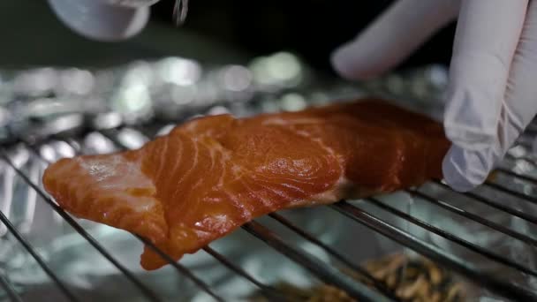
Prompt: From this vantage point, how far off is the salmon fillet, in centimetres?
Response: About 30.6cm.

